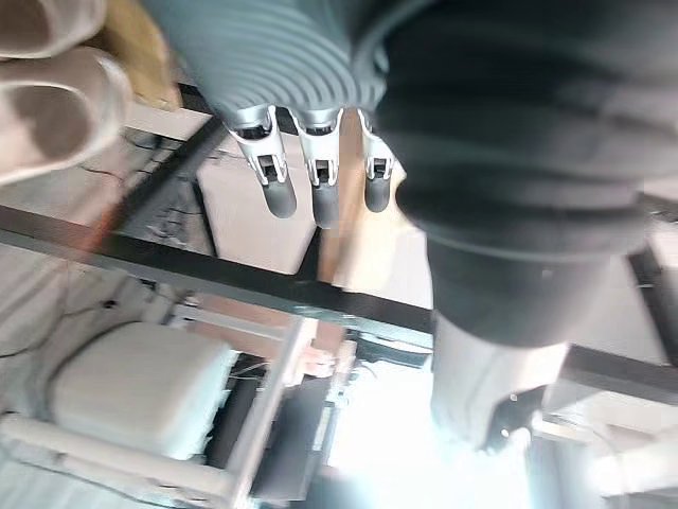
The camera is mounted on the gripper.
Q: Depth reading at point [568, 195]?
A: About 4.5 cm.
Q: Depth reading at point [453, 302]?
A: About 5.7 cm.
Q: Depth reading at point [565, 31]?
A: About 3.7 cm.
Q: Depth reading at point [557, 94]?
A: About 4.0 cm.
